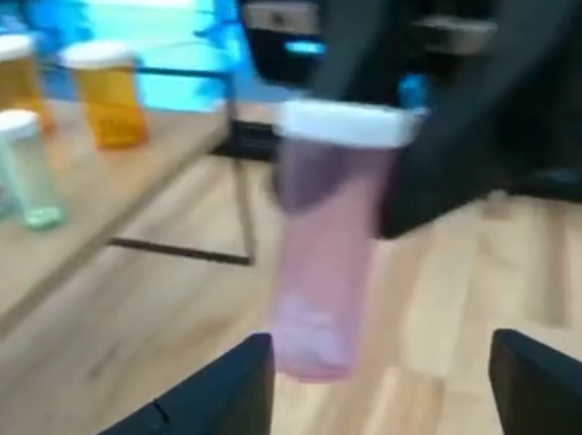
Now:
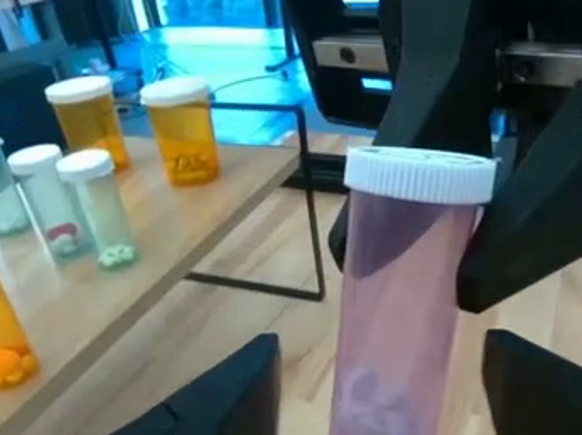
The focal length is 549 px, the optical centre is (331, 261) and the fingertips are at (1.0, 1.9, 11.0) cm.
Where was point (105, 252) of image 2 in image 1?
[32, 213]
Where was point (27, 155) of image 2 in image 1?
out of view
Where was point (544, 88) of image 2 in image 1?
[449, 56]
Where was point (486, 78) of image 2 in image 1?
[400, 45]
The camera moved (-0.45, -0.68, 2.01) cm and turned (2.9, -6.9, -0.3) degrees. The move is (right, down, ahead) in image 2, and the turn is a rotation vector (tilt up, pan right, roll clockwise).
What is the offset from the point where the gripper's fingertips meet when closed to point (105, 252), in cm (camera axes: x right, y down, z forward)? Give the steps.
Same point in image 1: (32, 213)
Lens distortion: small
Without the rotation = (32, 213) rotated by (-2.9, 6.9, 0.3) degrees = (114, 241)
Disparity in y = 241 - 252 = -11 px
Pixels from centre = 241 - 261 = -20 px
Depth = (focal length * move down - pixels from centre * move ahead) / disparity = (549 * (-0.68) - (-20) * 2.01) / (-11) = (-373.32 - (-40.2)) / (-11) = -333.12 / (-11) = 30.3 cm
Right of the camera = (x - centre x) * depth / focal length = (105 - 331) * 30.3 / 549 = -12.5 cm
Down from the camera = (y - centre y) * depth / focal length = (252 - 261) * 30.3 / 549 = -0.5 cm
From the fingertips = (right, down, depth) - fingertips = (-12.5, -0.5, 30.3) - (1.0, 1.9, 11.0) = (-13.5, -2.4, 19.3) cm
Between the fingers? no
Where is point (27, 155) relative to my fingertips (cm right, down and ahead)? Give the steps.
Same point in image 1: out of view, so can't triangulate
Depth: about 29.4 cm
Right of the camera = (x - centre x) * depth / focal length = (27 - 331) * 29.4 / 549 = -16.3 cm
Down from the camera = (y - centre y) * depth / focal length = (155 - 261) * 29.4 / 549 = -5.7 cm
From the fingertips = (right, down, depth) - fingertips = (-16.3, -5.7, 29.4) - (1.0, 1.9, 11.0) = (-17.3, -7.6, 18.4) cm
Between the fingers? no
